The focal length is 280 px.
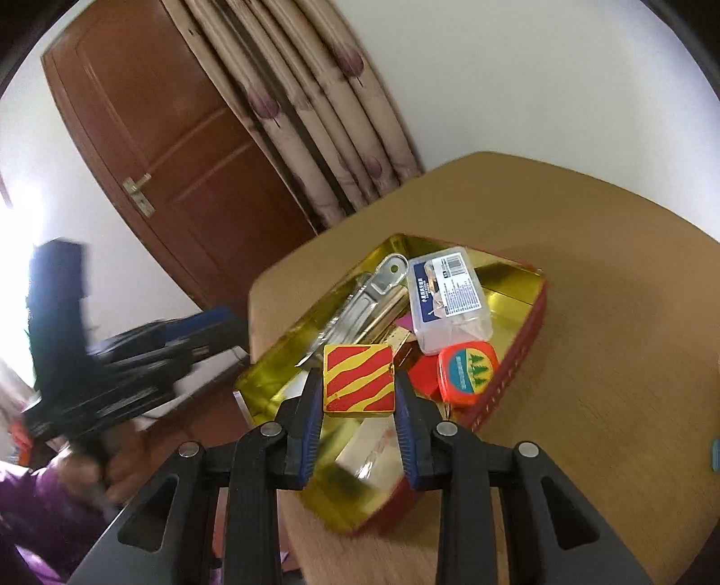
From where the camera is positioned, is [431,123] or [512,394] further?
[431,123]

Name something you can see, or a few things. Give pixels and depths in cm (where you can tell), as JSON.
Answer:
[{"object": "blue-white label", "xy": [450, 301]}, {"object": "brown door", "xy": [157, 157], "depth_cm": 59.8}, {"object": "purple sleeve", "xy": [40, 517]}, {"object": "gold-lined tray", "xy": [517, 279]}, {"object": "tan tabletop", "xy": [607, 315]}, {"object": "red block", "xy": [425, 375]}]

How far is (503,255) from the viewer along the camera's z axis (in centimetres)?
28.6

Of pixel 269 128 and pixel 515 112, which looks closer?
pixel 515 112

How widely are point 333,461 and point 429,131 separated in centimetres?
66.6

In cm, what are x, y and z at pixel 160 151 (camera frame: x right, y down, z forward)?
(-61.0, -47.6, 59.1)

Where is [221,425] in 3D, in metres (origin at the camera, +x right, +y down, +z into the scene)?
(-0.542, 0.479, 0.931)

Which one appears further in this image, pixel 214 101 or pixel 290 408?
pixel 214 101

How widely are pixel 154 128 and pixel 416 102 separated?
75.2 cm

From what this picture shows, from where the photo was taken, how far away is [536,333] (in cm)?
21.5

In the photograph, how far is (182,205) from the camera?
72.8 centimetres

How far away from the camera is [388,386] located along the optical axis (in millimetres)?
106

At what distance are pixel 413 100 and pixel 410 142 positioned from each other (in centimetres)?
12.9

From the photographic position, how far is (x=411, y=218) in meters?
0.370

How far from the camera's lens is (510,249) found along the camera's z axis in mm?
288

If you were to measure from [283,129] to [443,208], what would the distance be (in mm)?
640

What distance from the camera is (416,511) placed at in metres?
0.164

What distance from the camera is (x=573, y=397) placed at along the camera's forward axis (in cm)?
17.6
